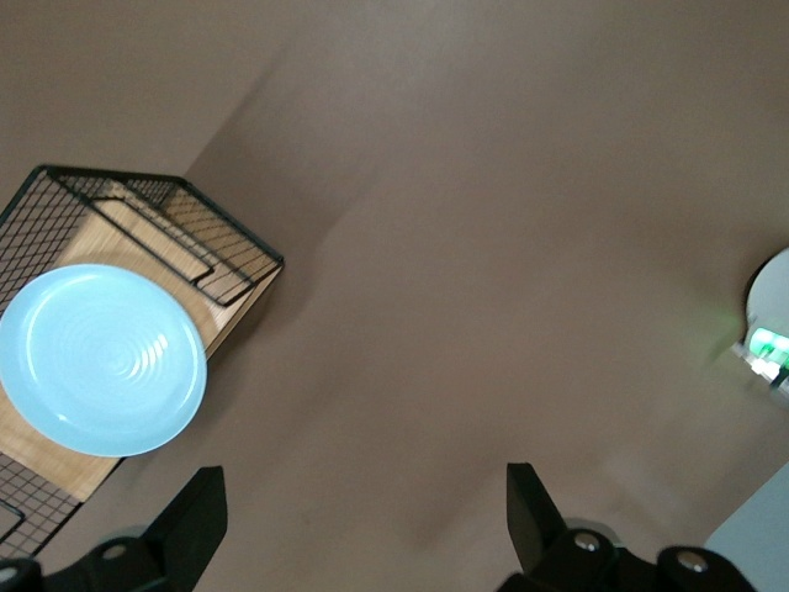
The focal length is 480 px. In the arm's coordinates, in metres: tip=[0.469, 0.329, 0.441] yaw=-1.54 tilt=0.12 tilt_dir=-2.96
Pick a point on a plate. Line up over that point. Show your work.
Plate: at (102, 354)
Spot straight below the gripper: (378, 263)
Gap right in the image ≈ -0.253 m
Gap up in the image ≈ -0.050 m
Image right, in the arm's axes = (cos(yaw), sin(yaw)) = (cos(-1.54), sin(-1.54)) = (0.031, -1.000)
Image up, in the arm's axes = (-sin(yaw), cos(yaw)) = (1.000, 0.031)
Move = gap right · image right + gap up · image up = -0.253 · (0.031, -1.000) + (-0.050) · (1.000, 0.031) = (-0.058, 0.251) m
Target = tip + move = (0.469, 0.329) + (-0.058, 0.251) = (0.411, 0.580) m
Length of the move = √((-0.058)² + 0.251²) = 0.258 m
Lined up already (within 0.02 m)? 0.258 ≥ 0.02, so no
